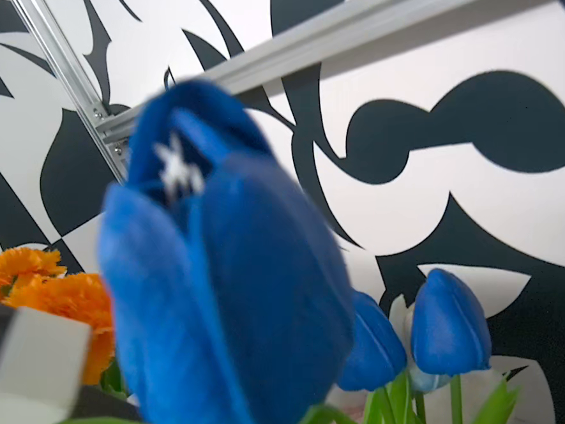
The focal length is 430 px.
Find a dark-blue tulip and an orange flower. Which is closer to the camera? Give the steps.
Dark-blue tulip: pixel (449, 338), depth ≈ 17.8 cm
Orange flower: pixel (2, 272), depth ≈ 36.5 cm
Comparison: 17.8 < 36.5
Closer to the camera: dark-blue tulip
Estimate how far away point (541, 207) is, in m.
0.34
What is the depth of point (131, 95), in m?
0.64
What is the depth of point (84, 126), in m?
0.72
